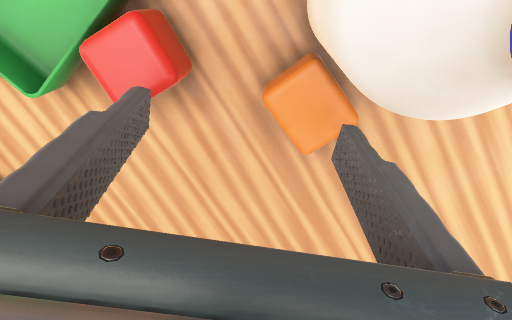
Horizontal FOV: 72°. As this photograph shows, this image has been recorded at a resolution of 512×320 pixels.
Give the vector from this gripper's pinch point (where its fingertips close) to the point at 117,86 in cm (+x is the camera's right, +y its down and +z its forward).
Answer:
(-8.1, -2.6, 1.7)

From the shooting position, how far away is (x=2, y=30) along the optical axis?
0.26 m

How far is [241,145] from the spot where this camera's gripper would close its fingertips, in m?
0.08

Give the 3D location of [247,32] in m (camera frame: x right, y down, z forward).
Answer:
(-0.006, -0.091, 0.252)

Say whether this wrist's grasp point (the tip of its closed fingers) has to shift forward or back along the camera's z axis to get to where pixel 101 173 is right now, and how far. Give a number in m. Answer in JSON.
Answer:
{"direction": "back", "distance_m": 0.073}

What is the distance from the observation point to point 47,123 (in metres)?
0.29

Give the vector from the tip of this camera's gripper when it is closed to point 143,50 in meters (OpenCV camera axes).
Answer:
(-0.062, -0.046, 0.006)

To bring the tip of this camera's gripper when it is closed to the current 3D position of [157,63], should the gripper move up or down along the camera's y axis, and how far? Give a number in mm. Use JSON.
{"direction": "up", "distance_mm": 39}

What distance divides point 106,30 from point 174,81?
0.05m

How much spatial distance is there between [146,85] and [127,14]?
4.2 centimetres

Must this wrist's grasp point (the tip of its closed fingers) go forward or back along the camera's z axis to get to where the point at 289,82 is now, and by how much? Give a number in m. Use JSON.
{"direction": "forward", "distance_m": 0.024}

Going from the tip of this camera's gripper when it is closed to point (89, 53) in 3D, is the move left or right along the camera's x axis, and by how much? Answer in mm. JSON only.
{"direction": "left", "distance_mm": 96}

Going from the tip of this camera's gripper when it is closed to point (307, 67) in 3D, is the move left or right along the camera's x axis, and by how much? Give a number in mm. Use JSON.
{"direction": "right", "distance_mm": 39}

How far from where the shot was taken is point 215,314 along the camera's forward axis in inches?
2.48

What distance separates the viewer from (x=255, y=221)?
31.9 centimetres

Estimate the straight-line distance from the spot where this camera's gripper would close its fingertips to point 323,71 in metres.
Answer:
0.07

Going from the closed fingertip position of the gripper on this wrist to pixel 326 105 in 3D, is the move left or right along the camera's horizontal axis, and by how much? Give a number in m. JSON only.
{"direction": "right", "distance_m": 0.053}

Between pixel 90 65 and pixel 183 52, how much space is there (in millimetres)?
61

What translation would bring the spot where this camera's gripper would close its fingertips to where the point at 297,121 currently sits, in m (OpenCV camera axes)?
(0.034, -0.006, 0.034)

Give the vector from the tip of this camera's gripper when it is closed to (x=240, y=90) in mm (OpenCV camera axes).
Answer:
(-6, -33, 63)
